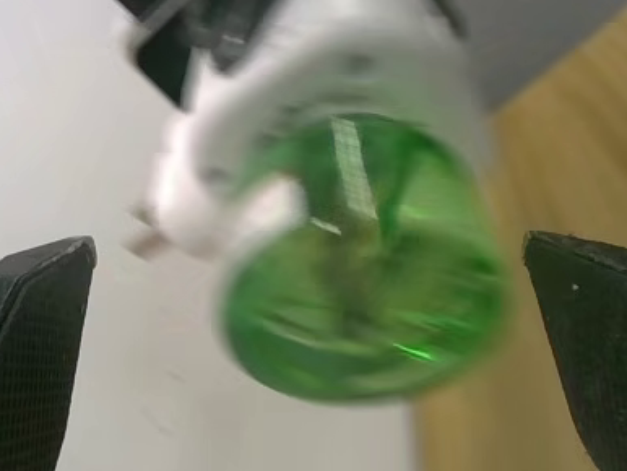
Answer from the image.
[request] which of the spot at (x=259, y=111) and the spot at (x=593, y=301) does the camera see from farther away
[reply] The spot at (x=259, y=111) is further away.
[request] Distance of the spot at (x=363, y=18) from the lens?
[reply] Its depth is about 11.2 cm.
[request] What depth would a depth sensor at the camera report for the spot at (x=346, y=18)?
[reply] The spot at (x=346, y=18) sits about 11.2 cm away.
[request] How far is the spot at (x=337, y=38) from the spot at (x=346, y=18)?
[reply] I'd say 0.4 cm.
